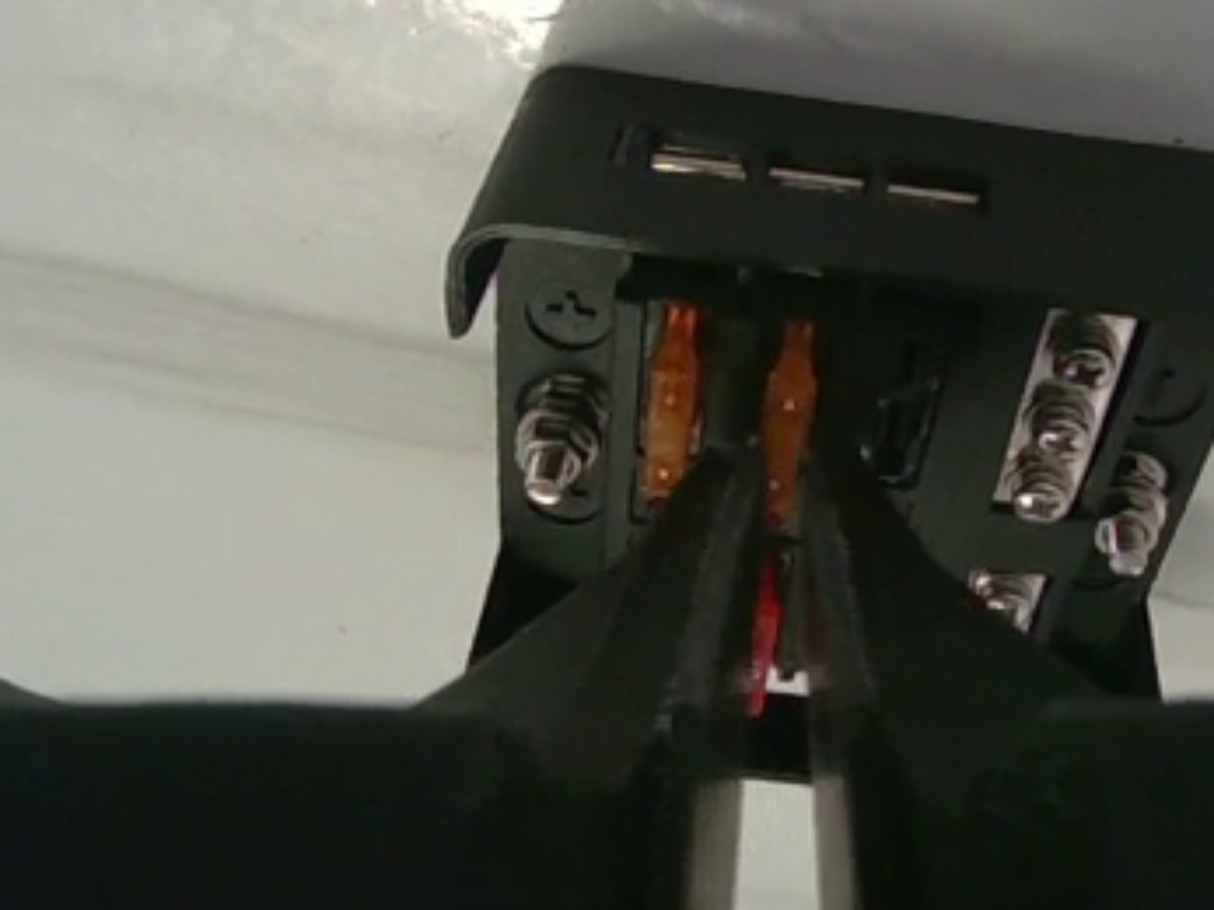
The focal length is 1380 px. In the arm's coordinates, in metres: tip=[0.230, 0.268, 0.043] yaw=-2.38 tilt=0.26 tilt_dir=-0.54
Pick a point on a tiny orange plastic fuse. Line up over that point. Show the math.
Tiny orange plastic fuse: pixel (788, 397)
Going straight down, the gripper lands at: (752, 476)
Offset right in the picture ≈ 0.004 m
Offset up in the picture ≈ 0.011 m
Picture right, in the arm's axes = (cos(yaw), sin(yaw)) = (cos(-2.38), sin(-2.38)) = (-0.724, -0.690)
Picture up, in the arm's axes = (-sin(yaw), cos(yaw)) = (0.690, -0.724)
Move = offset right × picture right + offset up × picture up = 0.004 × (-0.724, -0.690) + 0.011 × (0.690, -0.724) = (0.005, -0.011) m
New position = tip + move = (0.230, 0.268) + (0.005, -0.011) = (0.235, 0.257) m
Length of the move = √(0.005² + (-0.011)²) = 0.012 m
Already lined up (within 0.02 m)? 0.012 < 0.02, so yes
